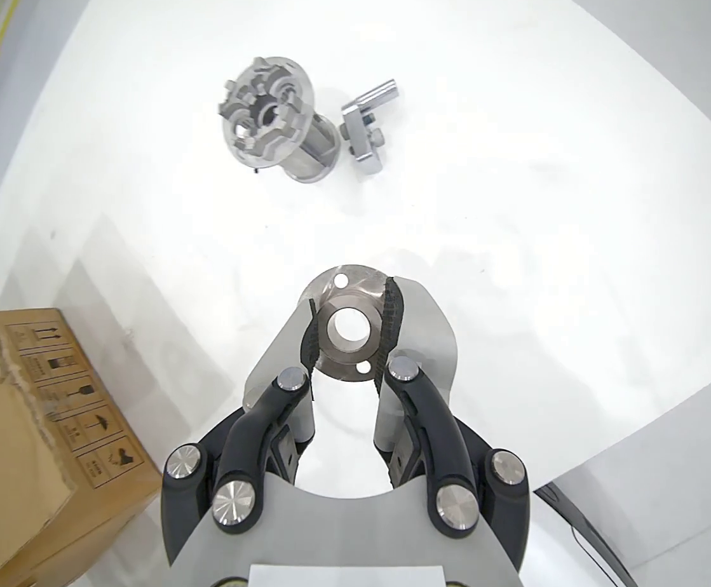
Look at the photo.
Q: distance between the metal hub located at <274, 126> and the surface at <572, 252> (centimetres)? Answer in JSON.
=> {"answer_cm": 17.1}
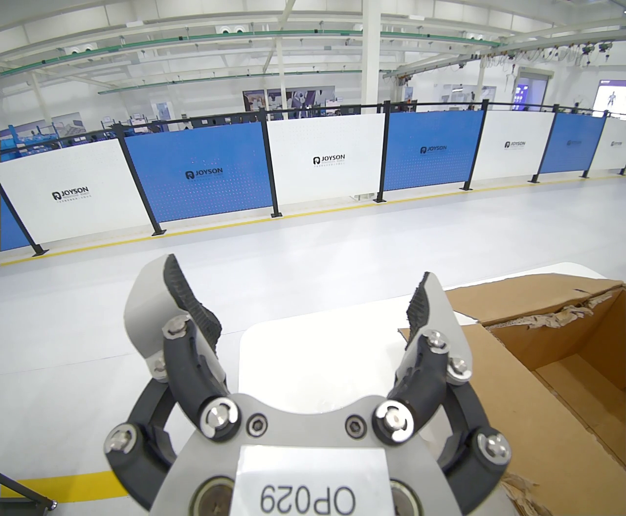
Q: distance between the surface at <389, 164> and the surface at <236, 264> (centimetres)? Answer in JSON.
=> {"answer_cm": 222.3}
